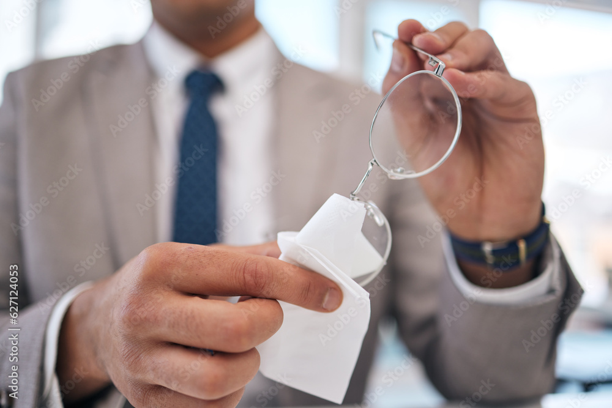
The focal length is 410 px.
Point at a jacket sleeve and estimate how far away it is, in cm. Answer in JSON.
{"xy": [472, 322], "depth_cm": 28.2}
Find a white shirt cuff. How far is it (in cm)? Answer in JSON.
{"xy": [507, 293], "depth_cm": 26.2}
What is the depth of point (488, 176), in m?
0.259
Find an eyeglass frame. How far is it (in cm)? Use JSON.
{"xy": [373, 161], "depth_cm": 19.7}
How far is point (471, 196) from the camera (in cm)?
26.5
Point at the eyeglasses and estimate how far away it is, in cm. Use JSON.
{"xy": [407, 140], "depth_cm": 23.3}
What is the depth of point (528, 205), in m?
0.255
